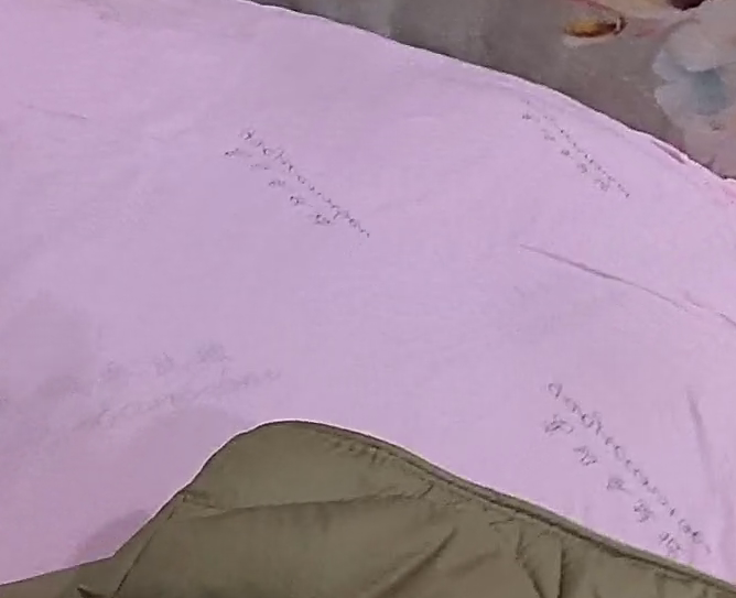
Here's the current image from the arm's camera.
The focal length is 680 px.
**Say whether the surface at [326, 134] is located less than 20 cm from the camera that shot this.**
No.

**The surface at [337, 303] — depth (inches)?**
11.1 in.

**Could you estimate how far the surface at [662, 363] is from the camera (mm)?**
333 mm.

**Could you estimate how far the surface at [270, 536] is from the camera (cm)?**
12.5 cm.

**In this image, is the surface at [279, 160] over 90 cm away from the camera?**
No.

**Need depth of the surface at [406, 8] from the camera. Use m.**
0.552 m.

